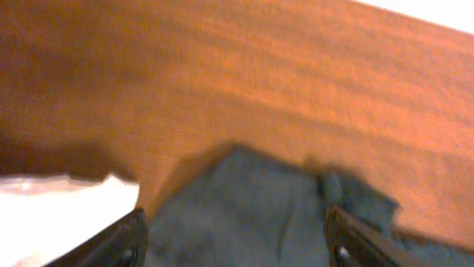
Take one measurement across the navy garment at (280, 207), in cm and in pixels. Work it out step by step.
Physical size ≈ 21.7 cm
Edges: (163, 206), (395, 208)
Size in the image = √((395 - 163)² + (208 - 206)²) = 232 px
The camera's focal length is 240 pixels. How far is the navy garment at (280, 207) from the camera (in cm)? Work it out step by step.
Distance = focal length × physical size / size in the image = 240 × 21.7 / 232 = 22.4 cm
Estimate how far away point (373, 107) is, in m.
0.25
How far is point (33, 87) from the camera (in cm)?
22.4
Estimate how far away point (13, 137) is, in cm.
21.5
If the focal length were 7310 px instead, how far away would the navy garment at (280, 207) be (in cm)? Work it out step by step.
Distance = focal length × physical size / size in the image = 7310 × 21.7 / 232 = 683.7 cm
